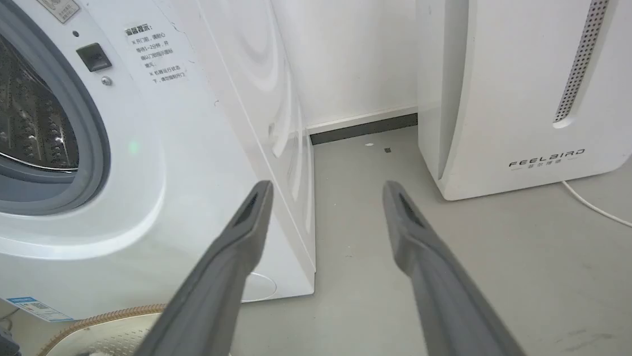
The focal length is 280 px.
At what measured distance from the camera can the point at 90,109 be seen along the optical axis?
0.286 meters

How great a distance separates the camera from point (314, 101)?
814 millimetres

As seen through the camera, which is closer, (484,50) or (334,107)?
(484,50)

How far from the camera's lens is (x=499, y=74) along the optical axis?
39.7cm

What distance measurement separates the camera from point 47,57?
24.6 cm

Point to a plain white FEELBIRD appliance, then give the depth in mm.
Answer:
[527,74], 395 mm

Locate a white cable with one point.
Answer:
[612, 215]

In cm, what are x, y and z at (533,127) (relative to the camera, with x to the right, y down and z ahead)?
(37.4, -8.7, 46.1)

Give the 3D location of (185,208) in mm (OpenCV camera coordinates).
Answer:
(-165, 39, 353)

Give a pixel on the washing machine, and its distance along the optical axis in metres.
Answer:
(148, 159), 0.325 metres

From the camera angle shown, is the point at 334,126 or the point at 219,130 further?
the point at 334,126

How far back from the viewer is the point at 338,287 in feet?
1.784

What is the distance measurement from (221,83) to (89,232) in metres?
0.335

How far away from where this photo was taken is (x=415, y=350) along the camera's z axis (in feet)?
1.432

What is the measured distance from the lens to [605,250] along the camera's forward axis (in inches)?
18.20

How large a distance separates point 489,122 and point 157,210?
20.54 inches

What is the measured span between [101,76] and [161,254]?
264 mm

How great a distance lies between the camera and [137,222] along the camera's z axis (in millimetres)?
396

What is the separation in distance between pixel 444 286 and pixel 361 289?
49.9cm

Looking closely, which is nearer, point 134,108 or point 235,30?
point 134,108
